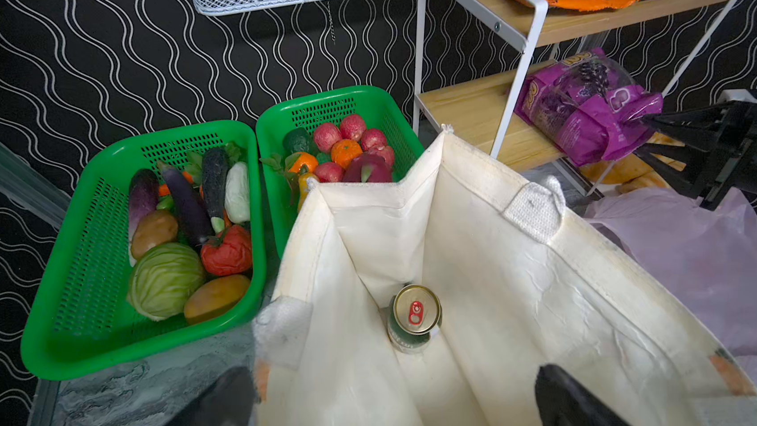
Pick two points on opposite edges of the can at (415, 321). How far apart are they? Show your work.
Physical span ~ 5.6 cm
Edge pixels: (390, 302), (432, 333)
Span in pixels = sqrt((432 - 390)**2 + (333 - 302)**2) = 52 px
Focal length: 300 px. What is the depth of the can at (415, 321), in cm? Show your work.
Depth = focal length * physical span / span in pixels = 300 * 5.6 / 52 = 32.3 cm
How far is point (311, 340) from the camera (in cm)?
20.2
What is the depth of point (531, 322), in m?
0.270
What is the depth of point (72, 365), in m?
0.323
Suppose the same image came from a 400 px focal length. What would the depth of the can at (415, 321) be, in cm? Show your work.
Depth = focal length * physical span / span in pixels = 400 * 5.6 / 52 = 43.1 cm
